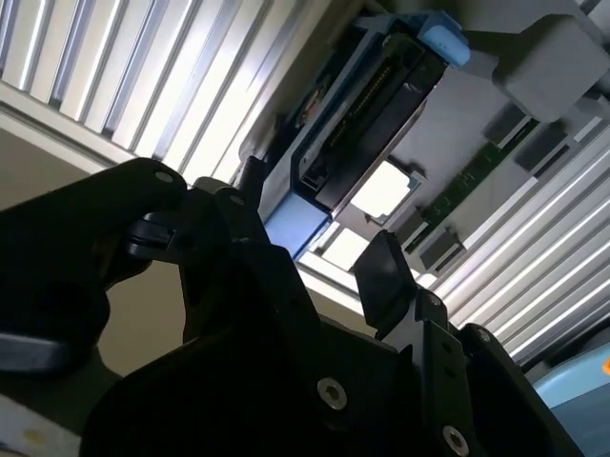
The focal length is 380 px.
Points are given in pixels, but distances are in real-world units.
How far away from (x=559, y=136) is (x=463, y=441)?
0.268 metres

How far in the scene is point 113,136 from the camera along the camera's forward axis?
301 millimetres

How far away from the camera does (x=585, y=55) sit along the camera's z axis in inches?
5.16

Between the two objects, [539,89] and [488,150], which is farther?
[488,150]

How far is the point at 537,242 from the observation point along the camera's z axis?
0.340m

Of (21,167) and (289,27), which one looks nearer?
(289,27)

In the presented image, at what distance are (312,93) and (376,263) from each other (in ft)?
0.477

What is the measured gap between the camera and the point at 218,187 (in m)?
0.120

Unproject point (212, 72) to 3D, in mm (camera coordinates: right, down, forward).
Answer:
(-67, -112, 274)

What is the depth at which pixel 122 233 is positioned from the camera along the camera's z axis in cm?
8.9

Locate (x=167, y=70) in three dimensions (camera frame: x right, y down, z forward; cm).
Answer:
(-9.9, -11.4, 27.4)

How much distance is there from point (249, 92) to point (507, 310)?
1.078 ft

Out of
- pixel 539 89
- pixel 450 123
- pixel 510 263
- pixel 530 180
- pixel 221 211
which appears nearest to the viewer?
pixel 221 211

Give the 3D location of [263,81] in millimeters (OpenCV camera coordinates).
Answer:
(-29, -107, 276)

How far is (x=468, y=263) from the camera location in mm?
354

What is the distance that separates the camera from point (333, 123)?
0.467 ft

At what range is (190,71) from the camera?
0.900ft

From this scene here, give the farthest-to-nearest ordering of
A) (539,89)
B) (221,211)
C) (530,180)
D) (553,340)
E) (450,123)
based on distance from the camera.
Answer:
1. (553,340)
2. (530,180)
3. (450,123)
4. (539,89)
5. (221,211)

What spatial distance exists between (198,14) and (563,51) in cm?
22.1

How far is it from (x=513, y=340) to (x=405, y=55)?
38.8 cm

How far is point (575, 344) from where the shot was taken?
408 mm

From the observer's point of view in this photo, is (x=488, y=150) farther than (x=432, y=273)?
No

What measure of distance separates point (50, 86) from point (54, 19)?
0.156ft
